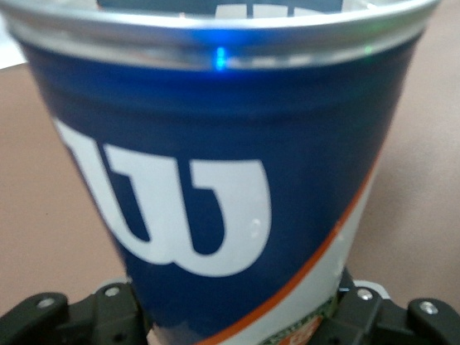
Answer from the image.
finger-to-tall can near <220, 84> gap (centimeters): 13
